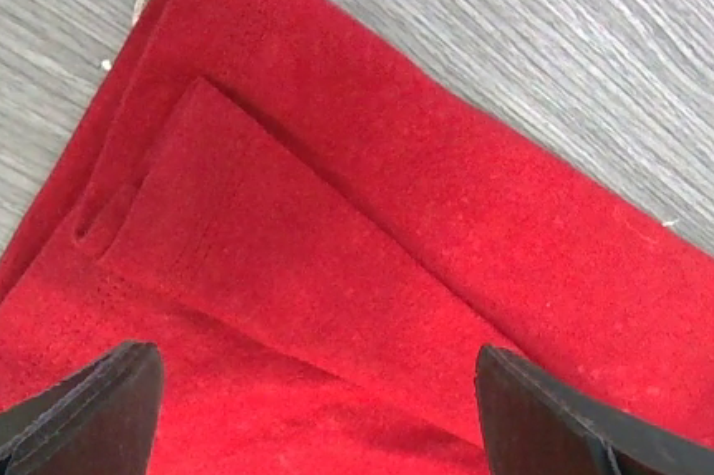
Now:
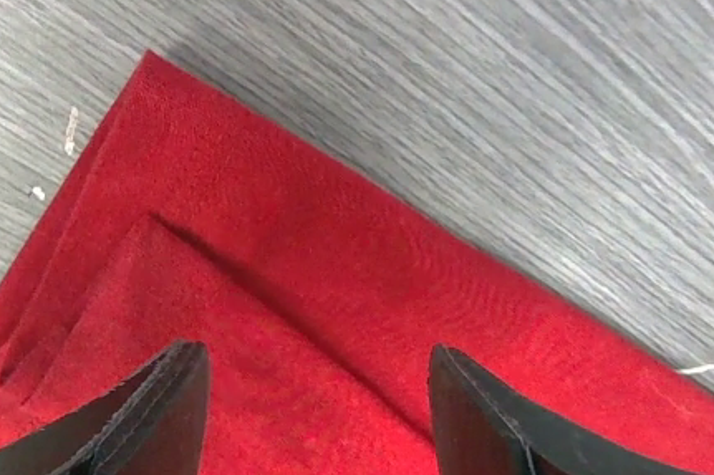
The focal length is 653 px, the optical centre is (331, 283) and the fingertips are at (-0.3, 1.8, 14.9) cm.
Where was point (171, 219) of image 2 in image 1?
[223, 81]
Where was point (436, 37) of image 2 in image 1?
out of view
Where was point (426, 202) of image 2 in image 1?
[440, 74]
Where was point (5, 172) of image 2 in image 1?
[77, 46]
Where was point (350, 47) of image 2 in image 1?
out of view
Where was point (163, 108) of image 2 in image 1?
out of view
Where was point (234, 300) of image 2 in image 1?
[277, 157]
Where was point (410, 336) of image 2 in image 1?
[427, 192]
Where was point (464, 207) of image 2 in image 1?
[471, 79]
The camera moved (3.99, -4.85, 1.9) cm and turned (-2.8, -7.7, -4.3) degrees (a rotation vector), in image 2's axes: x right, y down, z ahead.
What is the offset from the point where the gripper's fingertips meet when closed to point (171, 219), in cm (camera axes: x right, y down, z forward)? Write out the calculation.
Match in image 1: (223, 81)
Lens distortion: small
Corrected for the turn = (223, 81) rotated by (2.8, 7.7, 4.3) degrees = (327, 44)
Shift in y = 44 − 219 = -175 px
Pixels from centre = 44 − 283 = -239 px
Depth = (focal length × move down − pixels from centre × move ahead) / shift = (653 × (-4.85) − (-239) × 1.9) / (-175) = (-3167.05 − (-454.1)) / (-175) = -2712.95 / (-175) = 15.5 cm
Right of the camera = (x − centre x) × depth / focal length = (171 − 331) × 15.5 / 653 = -3.8 cm
Down from the camera = (y − centre y) × depth / focal length = (219 − 283) × 15.5 / 653 = -1.5 cm
Offset = (right, down, depth) − fingertips = (-3.8, -1.5, 15.5) − (-0.3, 1.8, 14.9) = (-3.5, -3.3, 0.6) cm
Between the fingers? no
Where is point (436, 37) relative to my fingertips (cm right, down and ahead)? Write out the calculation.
Match in image 1: out of view, so can't triangulate
Estimated depth ≈ 15.4 cm
Right of the camera = (x − centre x) × depth / focal length = (436 − 331) × 15.4 / 653 = 2.5 cm
Down from the camera = (y − centre y) × depth / focal length = (37 − 283) × 15.4 / 653 = -5.8 cm
Offset = (right, down, depth) − fingertips = (2.5, -5.8, 15.4) − (-0.3, 1.8, 14.9) = (2.8, -7.6, 0.5) cm
Between the fingers? no
